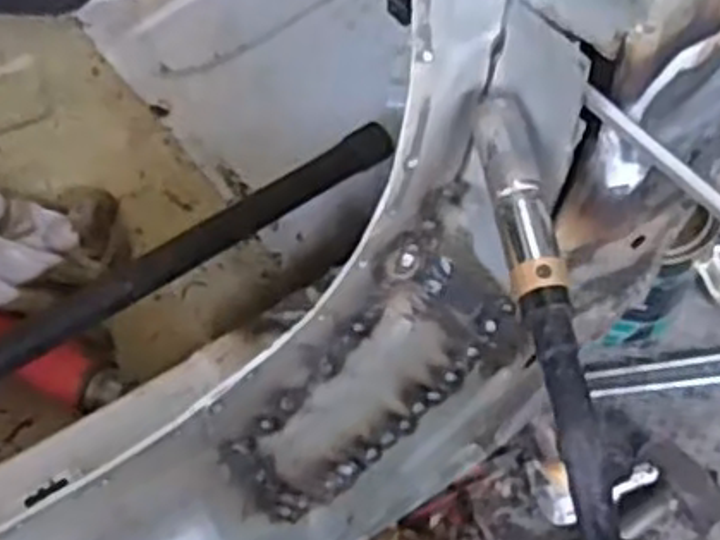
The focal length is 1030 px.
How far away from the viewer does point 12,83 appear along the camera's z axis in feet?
2.891

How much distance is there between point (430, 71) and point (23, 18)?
0.570 meters

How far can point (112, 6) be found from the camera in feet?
3.017

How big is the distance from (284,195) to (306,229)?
65mm

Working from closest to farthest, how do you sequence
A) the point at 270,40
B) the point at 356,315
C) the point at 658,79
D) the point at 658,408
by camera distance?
1. the point at 658,79
2. the point at 356,315
3. the point at 270,40
4. the point at 658,408

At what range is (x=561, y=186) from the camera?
1.571 feet

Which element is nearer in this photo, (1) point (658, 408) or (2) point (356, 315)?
(2) point (356, 315)

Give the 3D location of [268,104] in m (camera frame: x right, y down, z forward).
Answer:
(-0.073, -0.131, 0.848)

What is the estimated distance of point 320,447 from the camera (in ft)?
1.881

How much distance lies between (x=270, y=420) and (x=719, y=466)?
26.35 inches

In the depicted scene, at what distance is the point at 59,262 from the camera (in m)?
0.726

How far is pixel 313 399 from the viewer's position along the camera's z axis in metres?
0.576

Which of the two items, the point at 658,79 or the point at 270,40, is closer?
the point at 658,79

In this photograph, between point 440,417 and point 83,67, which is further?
point 83,67

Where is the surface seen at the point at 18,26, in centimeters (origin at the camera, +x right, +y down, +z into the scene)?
(-29.2, -20.5, 91.5)

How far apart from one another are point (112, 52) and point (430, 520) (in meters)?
0.534

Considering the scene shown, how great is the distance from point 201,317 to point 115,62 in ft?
0.873

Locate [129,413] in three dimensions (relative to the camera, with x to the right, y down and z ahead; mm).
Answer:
(-132, 83, 592)

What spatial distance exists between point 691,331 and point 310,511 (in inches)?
28.39

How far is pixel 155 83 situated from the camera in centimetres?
87.1

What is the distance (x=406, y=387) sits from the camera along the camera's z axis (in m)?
0.565

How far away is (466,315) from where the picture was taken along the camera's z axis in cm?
54.8

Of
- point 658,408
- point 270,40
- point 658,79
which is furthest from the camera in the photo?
point 658,408
